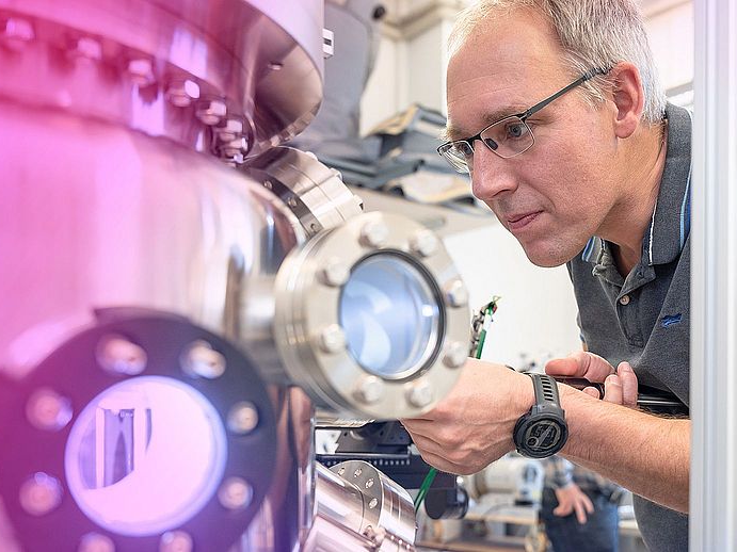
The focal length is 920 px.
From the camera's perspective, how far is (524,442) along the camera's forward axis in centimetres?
81

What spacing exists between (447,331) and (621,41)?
0.89 metres

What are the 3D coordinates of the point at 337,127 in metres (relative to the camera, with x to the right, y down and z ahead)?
(-0.08, -0.39, 2.46)

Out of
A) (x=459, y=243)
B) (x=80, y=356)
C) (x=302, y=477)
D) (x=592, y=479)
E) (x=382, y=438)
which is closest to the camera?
(x=80, y=356)

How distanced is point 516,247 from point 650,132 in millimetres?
3787

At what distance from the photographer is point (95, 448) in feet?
1.34

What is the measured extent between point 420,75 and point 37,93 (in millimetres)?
4328

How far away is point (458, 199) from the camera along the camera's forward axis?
3434 millimetres

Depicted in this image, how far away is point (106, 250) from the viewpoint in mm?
411

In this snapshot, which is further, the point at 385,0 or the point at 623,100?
the point at 385,0

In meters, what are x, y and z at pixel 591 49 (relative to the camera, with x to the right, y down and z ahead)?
(0.29, -0.29, 1.16)

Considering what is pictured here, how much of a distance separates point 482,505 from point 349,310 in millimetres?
4352

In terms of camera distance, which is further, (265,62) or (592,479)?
(592,479)

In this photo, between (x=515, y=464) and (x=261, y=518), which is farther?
(x=515, y=464)

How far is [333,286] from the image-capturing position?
0.40 meters

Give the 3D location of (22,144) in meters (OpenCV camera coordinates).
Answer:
(-0.14, -0.06, 0.41)

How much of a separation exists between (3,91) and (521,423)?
0.53 meters

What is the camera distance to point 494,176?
1174 mm

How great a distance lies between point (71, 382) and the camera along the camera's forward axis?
1.27 ft

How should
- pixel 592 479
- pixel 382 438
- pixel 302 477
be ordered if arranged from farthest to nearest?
1. pixel 592 479
2. pixel 382 438
3. pixel 302 477

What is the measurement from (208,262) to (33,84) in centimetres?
11

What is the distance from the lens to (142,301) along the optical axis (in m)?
0.41

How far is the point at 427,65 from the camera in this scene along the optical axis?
15.1 feet
